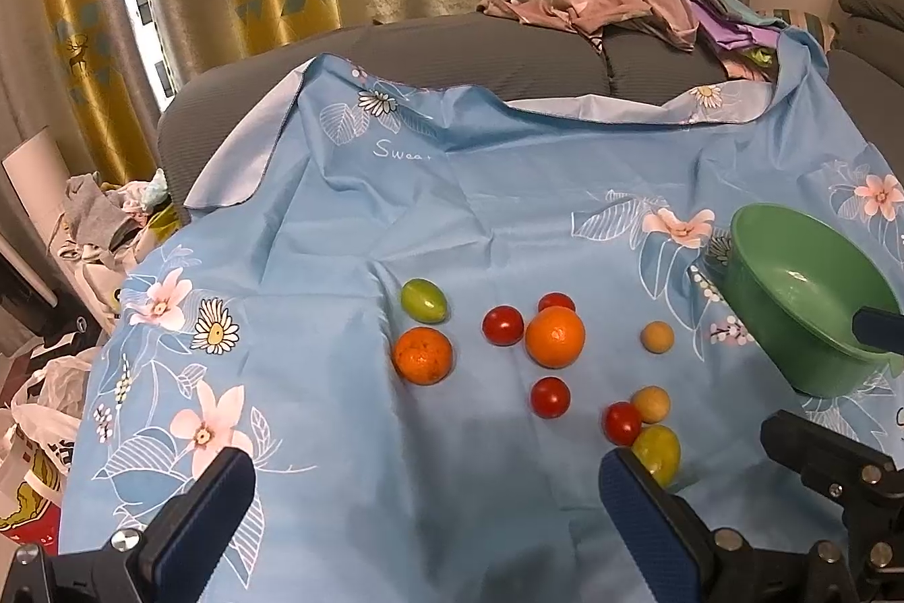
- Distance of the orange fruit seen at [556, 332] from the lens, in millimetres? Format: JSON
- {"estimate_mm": 283}
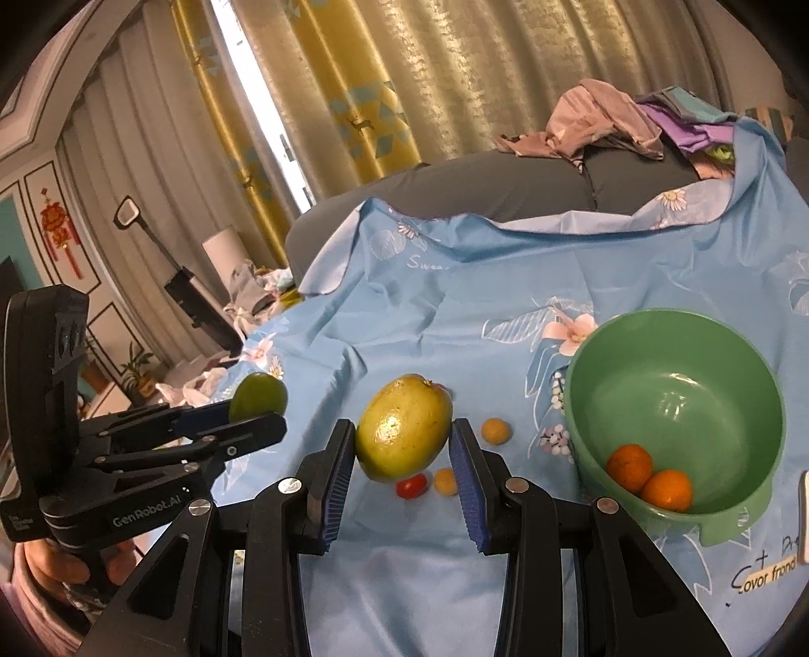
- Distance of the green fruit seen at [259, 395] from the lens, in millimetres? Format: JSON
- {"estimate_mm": 169}
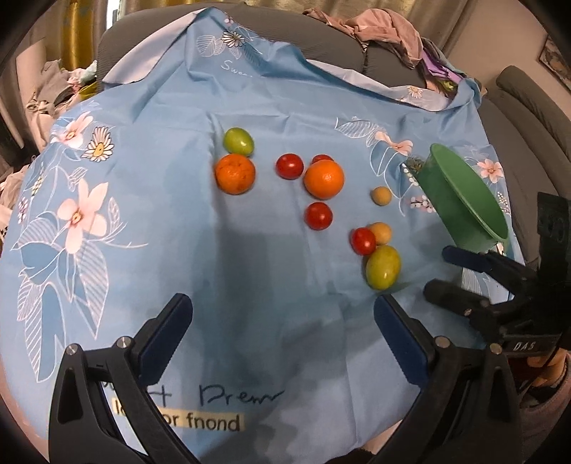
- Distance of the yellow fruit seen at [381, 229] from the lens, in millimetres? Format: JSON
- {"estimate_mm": 224}
